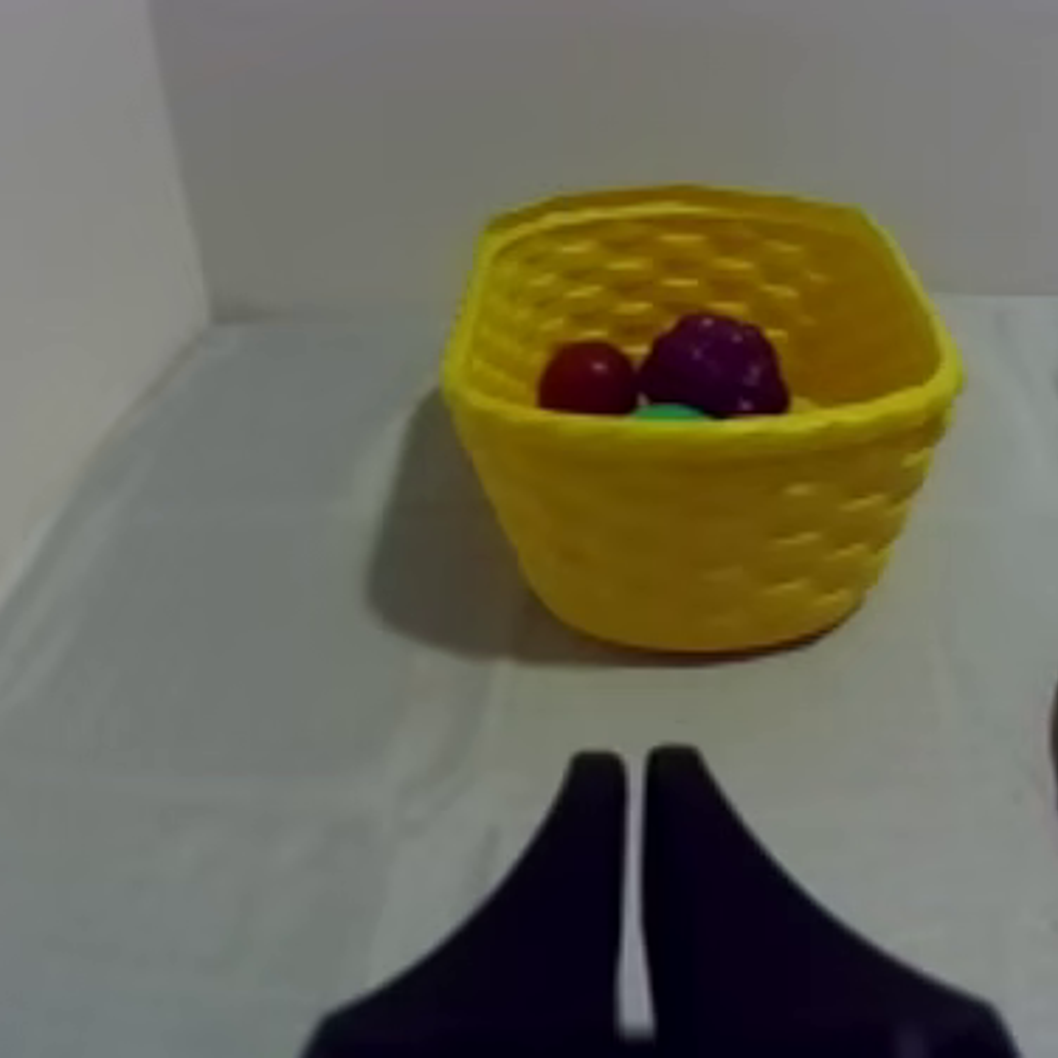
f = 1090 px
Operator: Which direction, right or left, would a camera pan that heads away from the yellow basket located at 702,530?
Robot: left
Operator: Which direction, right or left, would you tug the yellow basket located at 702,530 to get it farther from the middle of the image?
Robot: right
